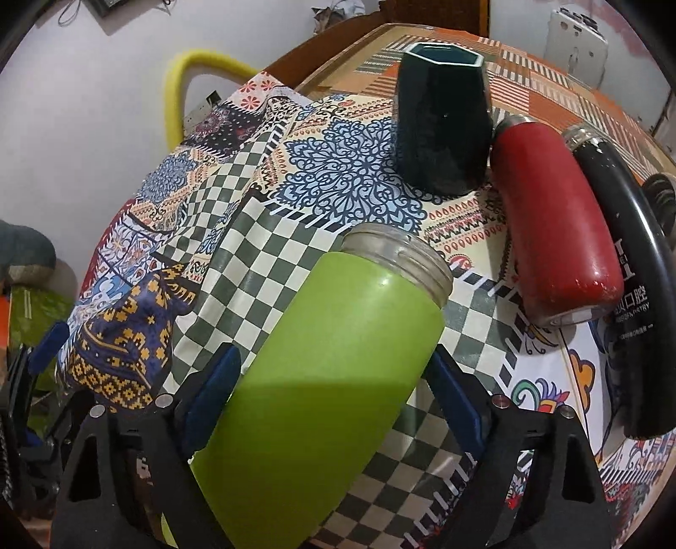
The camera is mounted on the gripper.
the spot at <526, 380> depth value - 100 mm
nearest pick (the spot at <226, 129>, the spot at <427, 294>) - The spot at <427, 294>
depth at the spot at <216, 91> - 872 mm
the spot at <453, 331> distance from viewpoint - 121 mm
the spot at <418, 320> camera depth - 82 mm
the spot at <453, 331> ↔ the spot at <216, 91> distance - 1291 mm
the spot at <226, 129> / the spot at <427, 294> distance - 486 mm
